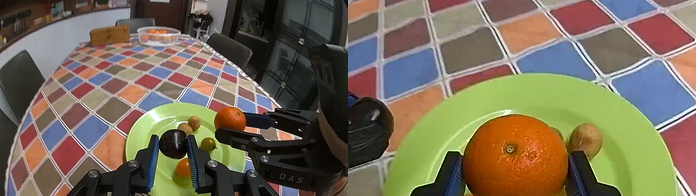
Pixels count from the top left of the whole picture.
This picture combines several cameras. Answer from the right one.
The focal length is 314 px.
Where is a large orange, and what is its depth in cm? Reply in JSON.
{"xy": [515, 164], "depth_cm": 10.4}
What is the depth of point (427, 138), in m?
0.26
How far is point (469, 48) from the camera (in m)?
0.37
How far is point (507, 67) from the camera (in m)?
0.34
